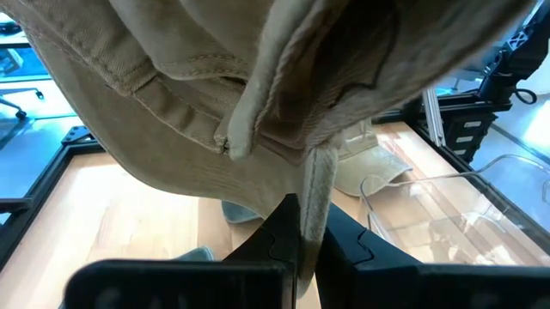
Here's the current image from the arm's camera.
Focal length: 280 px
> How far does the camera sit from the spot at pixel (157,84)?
about 12 cm
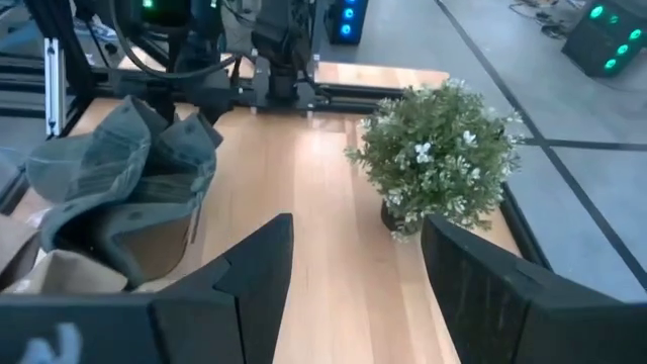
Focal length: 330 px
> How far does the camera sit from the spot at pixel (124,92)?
about 37 cm
